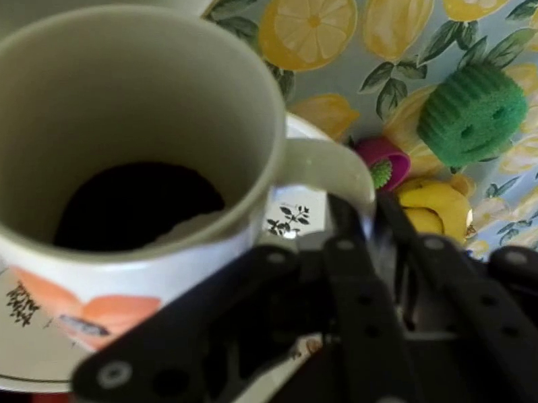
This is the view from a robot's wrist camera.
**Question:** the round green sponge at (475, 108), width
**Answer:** approximately 9.0cm

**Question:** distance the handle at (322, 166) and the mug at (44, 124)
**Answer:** approximately 9.2cm

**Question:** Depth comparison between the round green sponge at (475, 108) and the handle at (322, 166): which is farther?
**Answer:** the round green sponge

